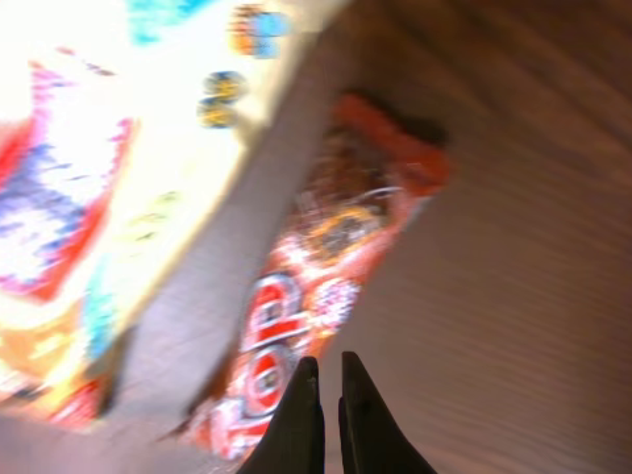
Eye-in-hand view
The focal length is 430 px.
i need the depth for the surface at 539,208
about 18.8 centimeters
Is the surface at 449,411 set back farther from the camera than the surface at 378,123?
yes
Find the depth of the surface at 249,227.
about 18.0 centimeters
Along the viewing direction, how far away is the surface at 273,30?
about 15.5 centimeters
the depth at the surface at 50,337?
about 15.2 centimeters
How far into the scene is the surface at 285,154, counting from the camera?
about 17.2 centimeters
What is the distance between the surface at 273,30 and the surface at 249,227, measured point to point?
about 7.6 centimeters
